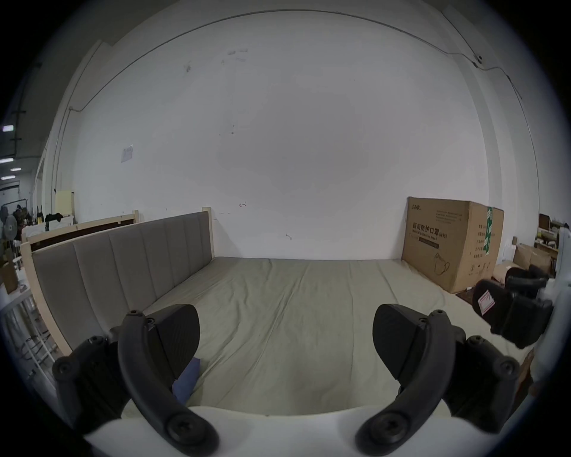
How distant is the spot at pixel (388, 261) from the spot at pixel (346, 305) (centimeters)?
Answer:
About 71.3 cm apart.
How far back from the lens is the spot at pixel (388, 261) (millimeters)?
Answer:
It's about 1119 mm away.
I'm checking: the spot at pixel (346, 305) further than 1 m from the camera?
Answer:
Nope
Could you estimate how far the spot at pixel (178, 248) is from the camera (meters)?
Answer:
It's 0.797 m away.
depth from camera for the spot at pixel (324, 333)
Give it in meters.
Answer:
About 0.491 m from the camera.
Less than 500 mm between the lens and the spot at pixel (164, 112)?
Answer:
Nope
